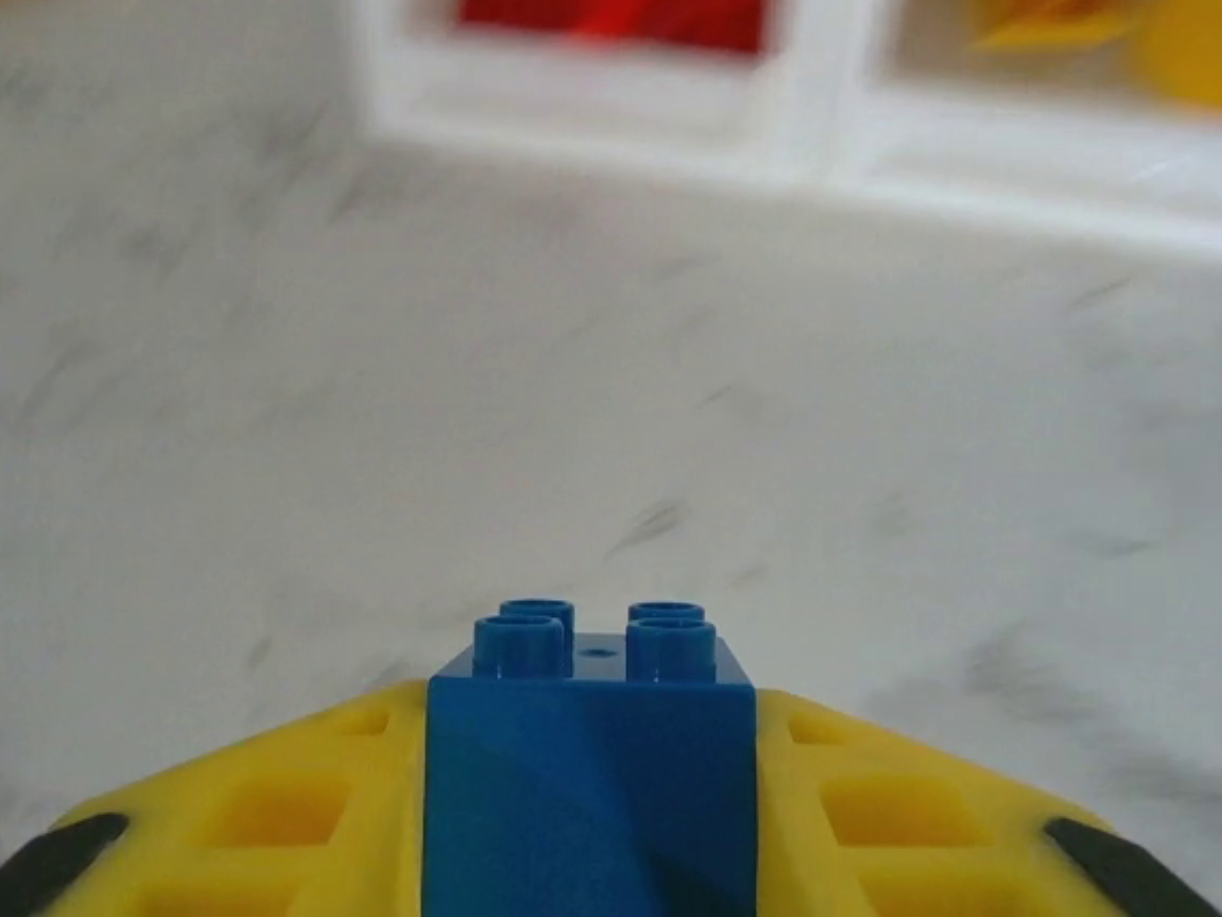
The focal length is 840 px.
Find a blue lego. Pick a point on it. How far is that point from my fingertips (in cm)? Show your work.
Where the fingertips would meet: at (590, 735), depth ≈ 9.3 cm
Blue lego: at (592, 757), depth ≈ 7.9 cm
Forward = object depth - fingertip depth = 7.9 - 9.3 = -1.4 cm
Right of the fingertips ≈ 0.0 cm
Down from the fingertips ≈ -0.3 cm
Distance = sqrt(forward^2 + right^2 + down^2) = sqrt((-1.4)^2 + 0.0^2 + (-0.3)^2) = 1.4 cm
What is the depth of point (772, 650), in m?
0.206
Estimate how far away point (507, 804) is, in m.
0.079
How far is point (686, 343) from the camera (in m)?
0.231
